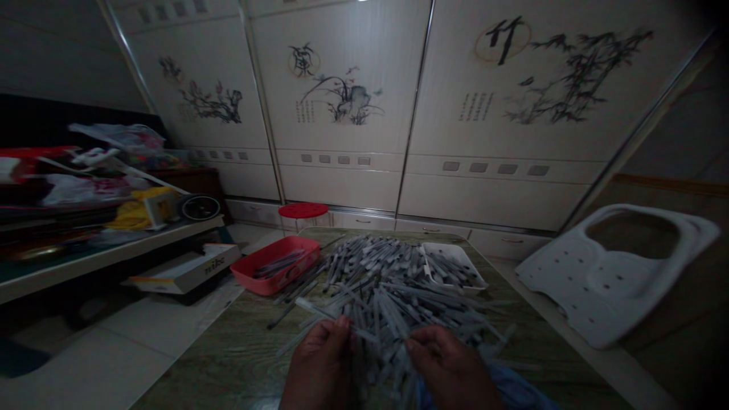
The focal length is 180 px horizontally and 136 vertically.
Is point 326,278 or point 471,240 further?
point 471,240

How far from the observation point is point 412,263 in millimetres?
509

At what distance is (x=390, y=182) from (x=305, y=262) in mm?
938

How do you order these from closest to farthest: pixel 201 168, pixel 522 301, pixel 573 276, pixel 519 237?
pixel 522 301
pixel 573 276
pixel 519 237
pixel 201 168

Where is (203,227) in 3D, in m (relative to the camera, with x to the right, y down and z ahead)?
(-0.980, 0.137, 1.096)

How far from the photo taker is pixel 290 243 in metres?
0.588

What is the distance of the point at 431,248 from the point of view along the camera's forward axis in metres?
0.604

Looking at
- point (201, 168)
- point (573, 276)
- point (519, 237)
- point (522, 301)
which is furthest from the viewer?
point (201, 168)

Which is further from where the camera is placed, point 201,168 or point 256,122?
point 201,168

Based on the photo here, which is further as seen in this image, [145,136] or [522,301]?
[145,136]

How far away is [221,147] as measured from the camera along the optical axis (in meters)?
1.478

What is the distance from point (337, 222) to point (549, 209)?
1.426 metres

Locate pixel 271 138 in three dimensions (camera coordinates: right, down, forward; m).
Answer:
(-0.692, -0.695, 1.333)

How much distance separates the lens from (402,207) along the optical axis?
1316 mm

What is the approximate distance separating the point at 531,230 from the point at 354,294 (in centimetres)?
138.6

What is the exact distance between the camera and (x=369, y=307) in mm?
377

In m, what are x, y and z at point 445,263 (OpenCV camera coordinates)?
(0.218, 0.193, 0.498)

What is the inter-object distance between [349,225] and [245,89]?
4.578 feet

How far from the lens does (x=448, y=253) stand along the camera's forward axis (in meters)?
0.597

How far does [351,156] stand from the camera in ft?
4.125

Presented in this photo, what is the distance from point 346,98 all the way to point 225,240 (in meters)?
1.510

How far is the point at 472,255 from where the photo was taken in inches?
23.98

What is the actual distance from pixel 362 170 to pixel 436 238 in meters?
0.811
